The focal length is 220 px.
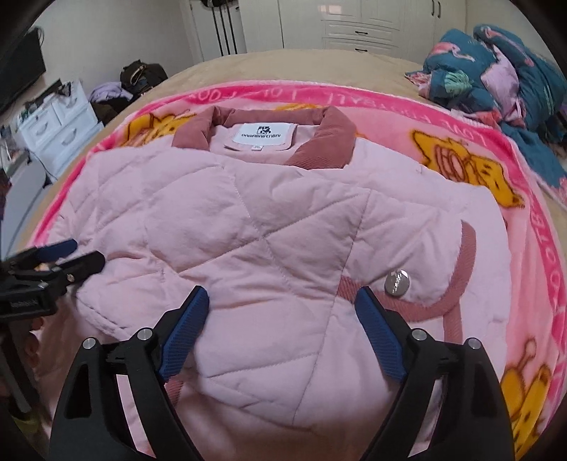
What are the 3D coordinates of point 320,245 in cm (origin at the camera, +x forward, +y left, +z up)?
(10.9, -2.0, -0.7)

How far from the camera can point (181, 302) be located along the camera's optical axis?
9.8 cm

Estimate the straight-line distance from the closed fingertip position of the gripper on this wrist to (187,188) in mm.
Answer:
93

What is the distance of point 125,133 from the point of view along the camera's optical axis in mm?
366

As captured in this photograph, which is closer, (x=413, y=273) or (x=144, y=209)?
(x=413, y=273)

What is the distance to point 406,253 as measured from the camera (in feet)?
0.324

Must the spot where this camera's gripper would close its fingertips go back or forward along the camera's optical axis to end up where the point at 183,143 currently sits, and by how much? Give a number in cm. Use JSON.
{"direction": "forward", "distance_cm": 11.4}

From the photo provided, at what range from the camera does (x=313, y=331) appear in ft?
0.286

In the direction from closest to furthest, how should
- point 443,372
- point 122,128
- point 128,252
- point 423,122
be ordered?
point 443,372, point 128,252, point 423,122, point 122,128

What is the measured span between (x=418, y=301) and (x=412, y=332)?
0.99 inches

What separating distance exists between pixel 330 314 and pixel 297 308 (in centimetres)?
1.6

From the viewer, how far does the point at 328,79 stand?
0.513 meters

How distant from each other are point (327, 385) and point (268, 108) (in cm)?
41.7

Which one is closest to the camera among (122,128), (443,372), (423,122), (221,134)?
(443,372)

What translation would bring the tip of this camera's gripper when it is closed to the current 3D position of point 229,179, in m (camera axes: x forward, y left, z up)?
(0.004, 0.034, 0.070)

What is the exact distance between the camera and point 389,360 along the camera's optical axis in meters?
0.065

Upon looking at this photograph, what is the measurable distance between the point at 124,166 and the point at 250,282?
0.642 feet

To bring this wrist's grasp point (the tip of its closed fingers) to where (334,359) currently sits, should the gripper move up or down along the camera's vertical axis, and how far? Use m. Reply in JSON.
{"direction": "down", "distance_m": 0.018}

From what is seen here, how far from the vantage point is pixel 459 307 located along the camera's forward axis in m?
0.075

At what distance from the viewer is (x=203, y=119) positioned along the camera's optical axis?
0.859 ft

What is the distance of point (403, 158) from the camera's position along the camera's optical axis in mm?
214

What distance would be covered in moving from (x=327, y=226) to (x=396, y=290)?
0.049 m

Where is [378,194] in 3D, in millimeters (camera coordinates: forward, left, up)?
(118, -57, 22)

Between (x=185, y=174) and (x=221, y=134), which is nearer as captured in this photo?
(x=185, y=174)

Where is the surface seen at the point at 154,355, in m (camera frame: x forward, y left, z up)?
(0.059, 0.046, -0.044)

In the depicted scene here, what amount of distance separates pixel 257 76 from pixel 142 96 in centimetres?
62.0

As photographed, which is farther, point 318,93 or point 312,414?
point 318,93
